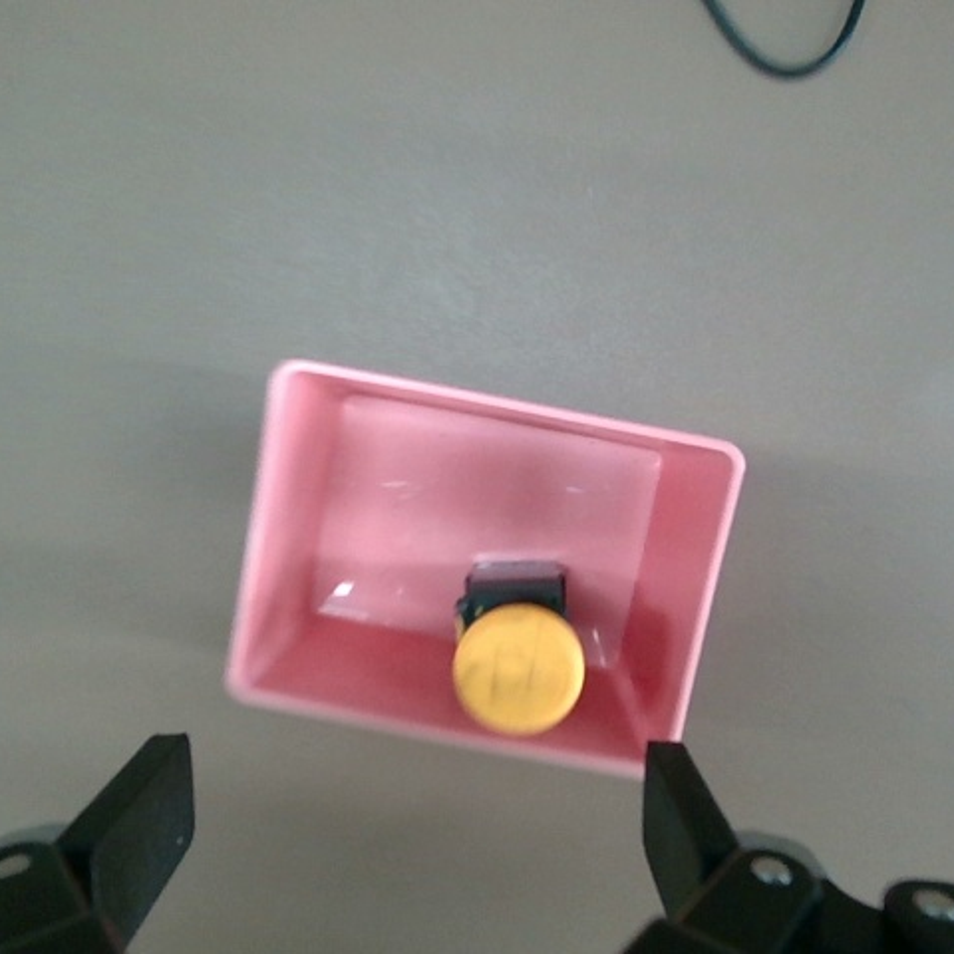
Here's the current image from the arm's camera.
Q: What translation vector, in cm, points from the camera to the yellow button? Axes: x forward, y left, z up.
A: (22.8, -1.2, -5.4)
